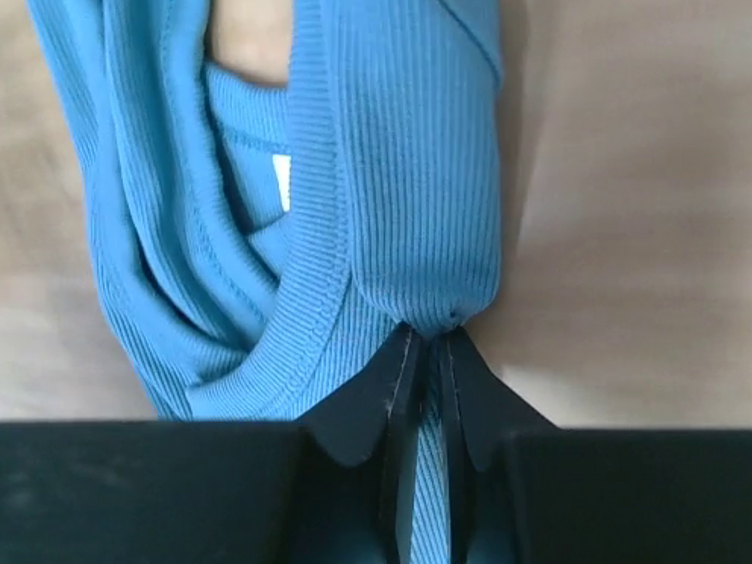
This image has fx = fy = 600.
[INFO] lateral correction for the ribbed teal cloth @ [246, 305] (cm): left 5
[INFO] the ribbed teal cloth @ [246, 305] forward separation from the fingertips along the gripper's pointing direction (cm): 2
